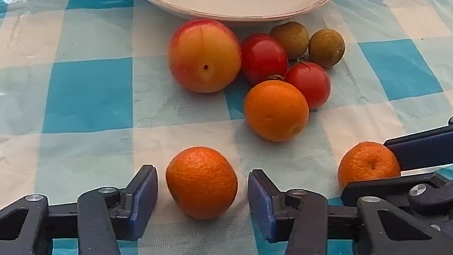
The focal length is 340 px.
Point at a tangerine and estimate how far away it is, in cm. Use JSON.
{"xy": [201, 182], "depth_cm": 13.7}
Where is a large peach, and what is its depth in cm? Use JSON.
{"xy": [204, 55], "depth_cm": 18.4}
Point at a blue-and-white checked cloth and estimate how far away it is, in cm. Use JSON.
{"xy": [89, 88], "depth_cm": 20.7}
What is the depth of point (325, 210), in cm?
9.3
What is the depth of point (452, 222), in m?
0.076
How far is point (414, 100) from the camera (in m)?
0.207
